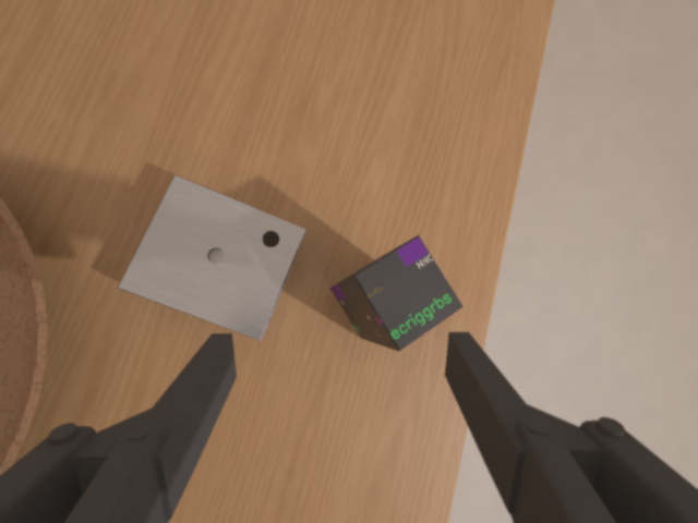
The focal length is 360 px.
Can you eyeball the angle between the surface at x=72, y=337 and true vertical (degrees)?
90 deg.

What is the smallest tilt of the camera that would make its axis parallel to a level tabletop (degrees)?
77 deg.

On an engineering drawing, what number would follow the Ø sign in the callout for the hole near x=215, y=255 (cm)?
0.8 cm.

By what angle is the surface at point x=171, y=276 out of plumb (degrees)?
90 deg.

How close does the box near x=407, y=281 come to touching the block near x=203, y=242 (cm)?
2.6 cm.

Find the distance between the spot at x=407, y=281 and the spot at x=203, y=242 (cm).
11.0 cm.

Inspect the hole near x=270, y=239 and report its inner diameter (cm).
0.9 cm.

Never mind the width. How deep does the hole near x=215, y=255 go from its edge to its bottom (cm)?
0.5 cm.

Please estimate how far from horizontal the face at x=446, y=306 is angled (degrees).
0 deg.

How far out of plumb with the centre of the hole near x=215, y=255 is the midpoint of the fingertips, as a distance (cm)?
7.0 cm.

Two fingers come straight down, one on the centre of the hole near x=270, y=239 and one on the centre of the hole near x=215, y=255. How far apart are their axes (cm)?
3.0 cm.

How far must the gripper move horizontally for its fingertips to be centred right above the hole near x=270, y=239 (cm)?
6.0 cm.

